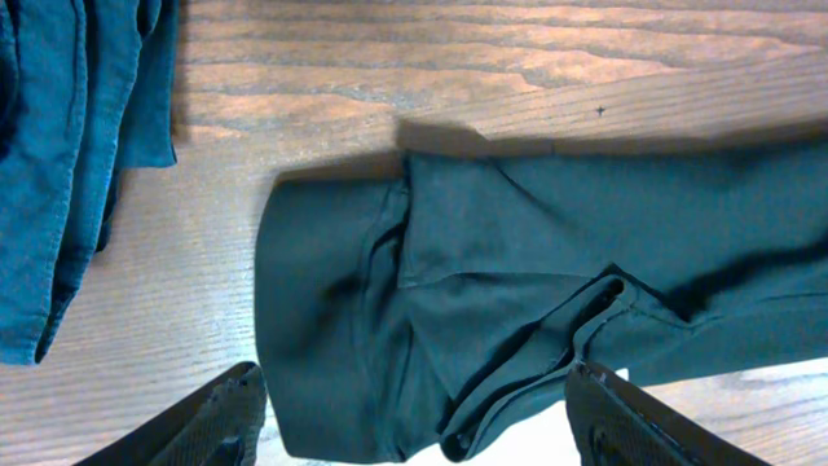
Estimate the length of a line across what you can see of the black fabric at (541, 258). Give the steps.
Actual size ≈ 16.0 cm
Opposite edges: (539, 158), (546, 407)
Size in the image = sqrt((546 - 539)^2 + (407 - 158)^2) = 249 px
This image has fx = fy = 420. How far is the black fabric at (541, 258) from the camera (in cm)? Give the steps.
Depth = focal length * actual size / size in the image = 420 * 16.0 / 249 = 27.0 cm
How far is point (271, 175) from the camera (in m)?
0.238
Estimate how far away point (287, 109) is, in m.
0.233
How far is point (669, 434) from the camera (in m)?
0.061
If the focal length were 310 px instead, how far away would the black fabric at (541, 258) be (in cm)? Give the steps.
Depth = focal length * actual size / size in the image = 310 * 16.0 / 249 = 19.9 cm
